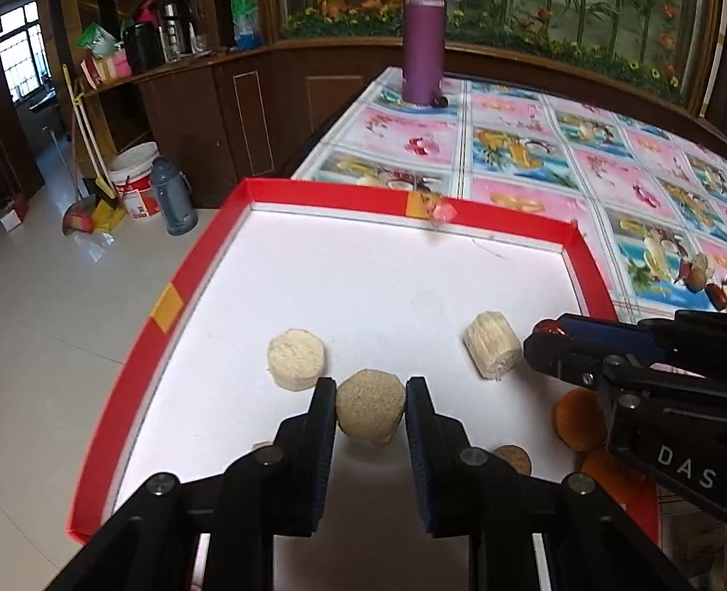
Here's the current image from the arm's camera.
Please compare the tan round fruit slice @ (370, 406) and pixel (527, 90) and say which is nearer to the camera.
the tan round fruit slice @ (370, 406)
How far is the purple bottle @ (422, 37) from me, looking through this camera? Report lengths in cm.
40.3 cm
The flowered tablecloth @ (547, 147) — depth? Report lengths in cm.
39.4 cm
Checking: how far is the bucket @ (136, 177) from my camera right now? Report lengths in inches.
54.6 in
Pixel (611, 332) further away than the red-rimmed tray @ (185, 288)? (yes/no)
no
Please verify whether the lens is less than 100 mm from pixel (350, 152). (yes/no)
no
